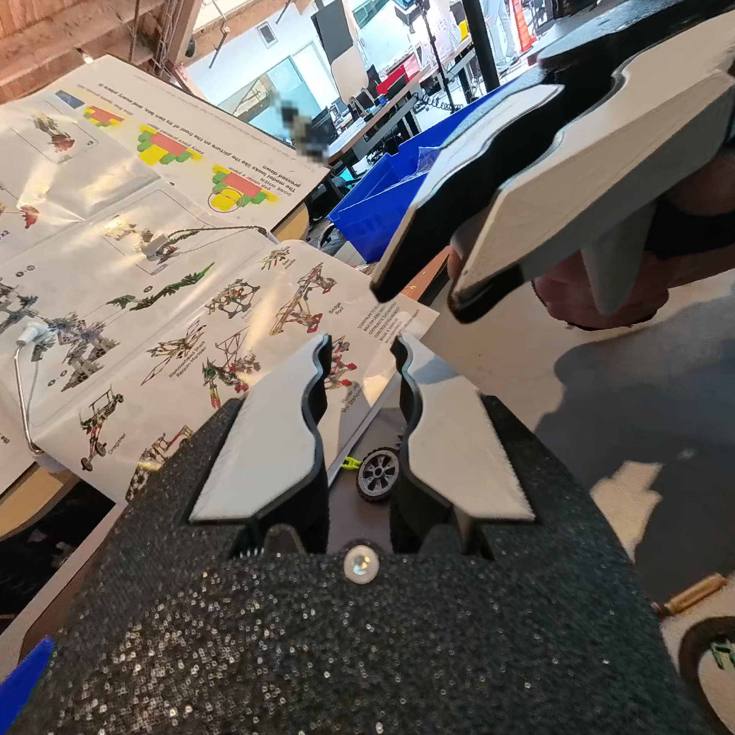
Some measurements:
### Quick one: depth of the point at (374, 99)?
2244 mm, roughly.

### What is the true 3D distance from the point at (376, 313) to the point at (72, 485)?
Looks like 212 mm.

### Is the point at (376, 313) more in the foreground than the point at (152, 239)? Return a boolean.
true

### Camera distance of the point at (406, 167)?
587 mm from the camera.

